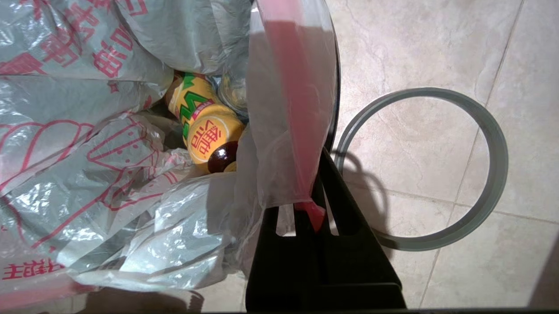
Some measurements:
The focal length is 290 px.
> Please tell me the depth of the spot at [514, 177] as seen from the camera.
44.1 cm or so.
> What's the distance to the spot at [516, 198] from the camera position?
I'd estimate 44.8 cm.
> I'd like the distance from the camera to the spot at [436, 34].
Its depth is about 40.2 cm.
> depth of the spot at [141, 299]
It's about 51.2 cm away.
